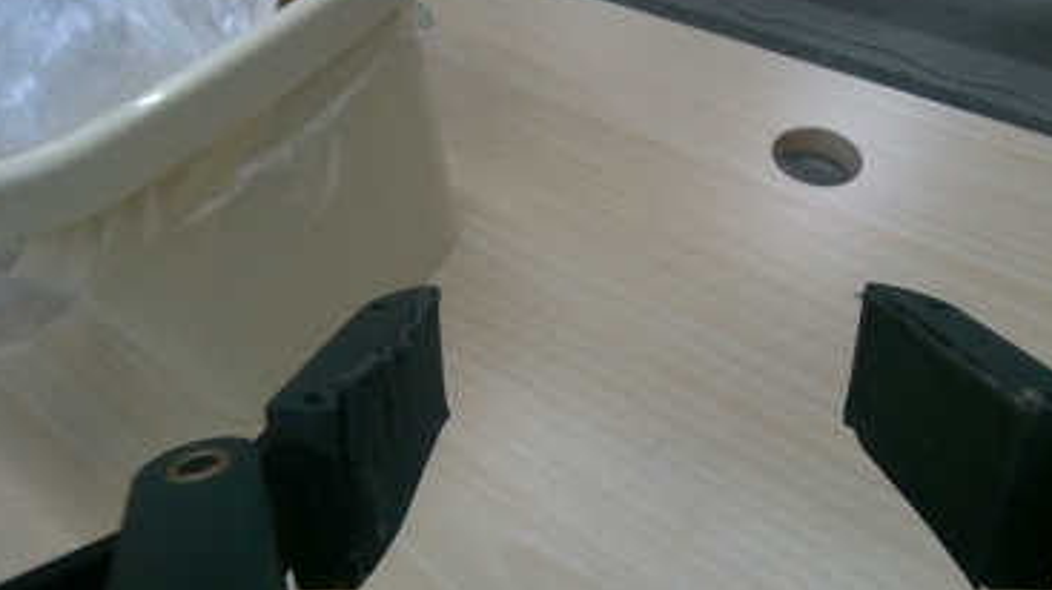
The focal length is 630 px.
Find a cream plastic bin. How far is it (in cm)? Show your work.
Pixel: (233, 210)
Opposite edges: (86, 313), (423, 61)
Size in the image = sqrt((423 - 86)^2 + (313 - 61)^2) = 421 px
Physical size: about 13.6 cm
Distance = focal length * physical size / size in the image = 630 * 13.6 / 421 = 20.4 cm
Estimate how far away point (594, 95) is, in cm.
38.8
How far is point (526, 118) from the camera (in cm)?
37.6
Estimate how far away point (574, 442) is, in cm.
25.3
